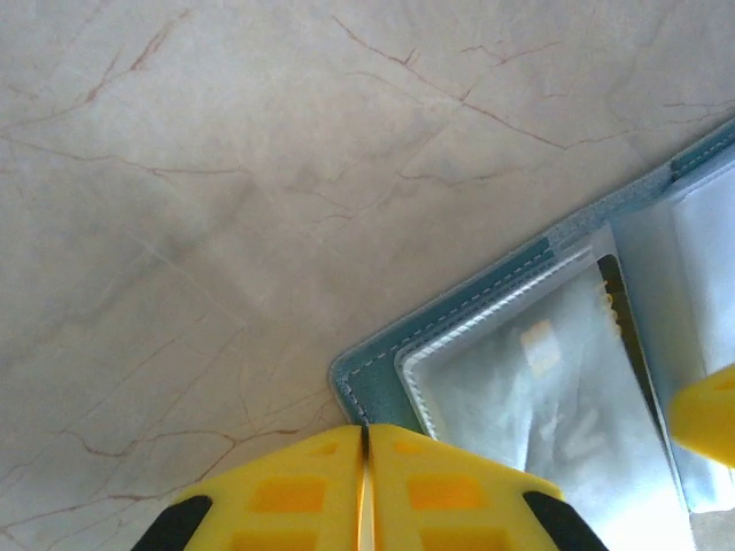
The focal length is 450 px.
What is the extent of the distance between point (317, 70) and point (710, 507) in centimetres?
16.2

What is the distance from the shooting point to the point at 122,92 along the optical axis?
2.81 inches

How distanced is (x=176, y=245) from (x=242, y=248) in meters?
0.01

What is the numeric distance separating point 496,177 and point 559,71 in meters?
0.03

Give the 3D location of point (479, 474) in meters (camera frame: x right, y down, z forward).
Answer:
(0.018, 0.030, 0.068)

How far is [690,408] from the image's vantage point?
0.11 m

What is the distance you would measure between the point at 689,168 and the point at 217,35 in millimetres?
124

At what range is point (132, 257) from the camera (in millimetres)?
74

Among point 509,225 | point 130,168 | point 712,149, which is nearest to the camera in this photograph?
point 130,168

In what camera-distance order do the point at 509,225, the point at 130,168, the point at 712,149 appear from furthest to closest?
the point at 712,149, the point at 509,225, the point at 130,168

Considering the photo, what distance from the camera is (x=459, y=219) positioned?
0.320 ft

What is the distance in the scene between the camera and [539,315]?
0.10 m

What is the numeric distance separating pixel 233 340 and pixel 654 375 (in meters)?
0.11

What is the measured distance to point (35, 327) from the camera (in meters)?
0.07

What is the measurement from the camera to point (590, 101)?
10.8 centimetres

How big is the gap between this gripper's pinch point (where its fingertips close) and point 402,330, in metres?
0.03

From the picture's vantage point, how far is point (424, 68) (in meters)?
0.09

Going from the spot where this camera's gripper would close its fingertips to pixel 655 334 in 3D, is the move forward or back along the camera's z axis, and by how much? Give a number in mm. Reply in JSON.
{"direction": "forward", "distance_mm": 26}

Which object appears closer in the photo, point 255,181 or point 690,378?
point 255,181

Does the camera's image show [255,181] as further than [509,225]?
No

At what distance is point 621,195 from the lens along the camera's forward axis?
114 mm

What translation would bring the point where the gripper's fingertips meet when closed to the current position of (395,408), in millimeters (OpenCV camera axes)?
(7, -8, 2)

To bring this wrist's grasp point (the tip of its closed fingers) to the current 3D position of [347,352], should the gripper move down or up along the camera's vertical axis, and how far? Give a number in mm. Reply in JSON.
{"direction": "up", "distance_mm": 20}

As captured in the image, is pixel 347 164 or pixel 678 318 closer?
pixel 347 164

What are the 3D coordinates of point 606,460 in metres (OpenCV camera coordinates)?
(0.064, 0.048, 0.116)

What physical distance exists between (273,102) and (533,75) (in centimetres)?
6.0

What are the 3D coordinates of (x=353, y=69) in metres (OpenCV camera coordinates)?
(-0.001, -0.039, 0.085)
